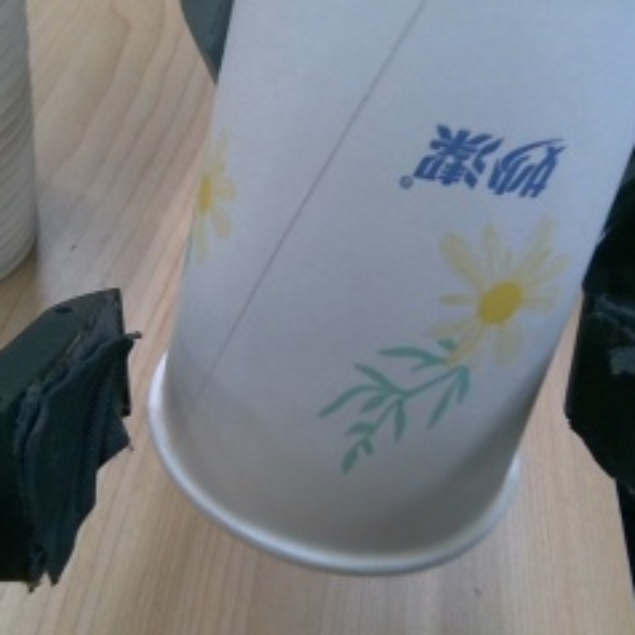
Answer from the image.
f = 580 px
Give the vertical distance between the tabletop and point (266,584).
Its height is 0.0 cm.
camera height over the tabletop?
The camera is at 17.5 cm.
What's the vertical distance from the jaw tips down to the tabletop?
The tips are 8.7 cm up.
